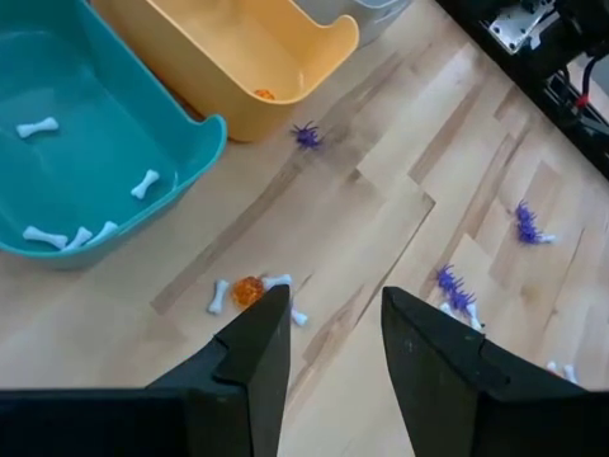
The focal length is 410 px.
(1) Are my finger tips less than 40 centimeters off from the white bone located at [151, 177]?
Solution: Yes
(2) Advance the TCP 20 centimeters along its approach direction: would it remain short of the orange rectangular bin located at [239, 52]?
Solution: Yes
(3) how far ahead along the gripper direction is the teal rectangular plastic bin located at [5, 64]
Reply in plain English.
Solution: Around 21.8 centimeters forward.
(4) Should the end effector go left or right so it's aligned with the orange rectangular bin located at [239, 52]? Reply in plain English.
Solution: Left, as far as I can tell.
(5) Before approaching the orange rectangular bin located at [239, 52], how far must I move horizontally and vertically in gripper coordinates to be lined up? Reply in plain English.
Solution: The gripper should go 6.9 centimeters left and 8.2 centimeters up.
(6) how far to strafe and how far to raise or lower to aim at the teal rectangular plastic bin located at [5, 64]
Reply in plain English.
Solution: Shift 22.2 centimeters left and 6.9 centimeters up.
